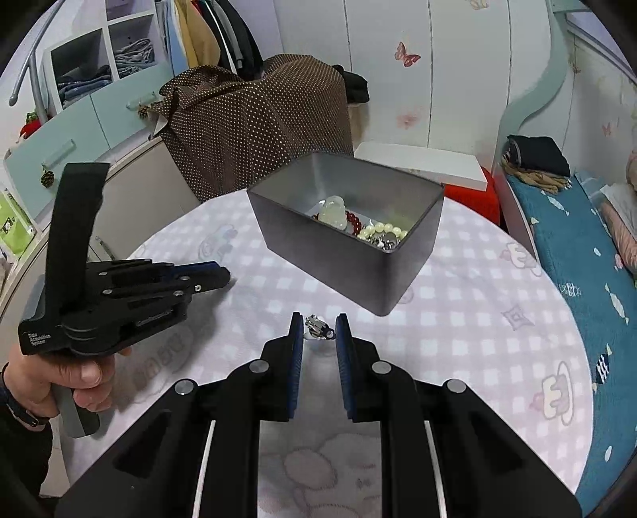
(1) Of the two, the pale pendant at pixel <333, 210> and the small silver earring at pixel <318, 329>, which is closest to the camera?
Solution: The small silver earring
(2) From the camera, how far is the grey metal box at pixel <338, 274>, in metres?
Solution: ~0.181 metres
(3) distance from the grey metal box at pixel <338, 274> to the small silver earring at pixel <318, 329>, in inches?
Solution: ~2.3 inches
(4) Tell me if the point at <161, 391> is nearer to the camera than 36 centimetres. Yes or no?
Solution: Yes
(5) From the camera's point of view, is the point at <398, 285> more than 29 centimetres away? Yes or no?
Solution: No
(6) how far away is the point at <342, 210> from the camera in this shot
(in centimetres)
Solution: ~25.0 centimetres
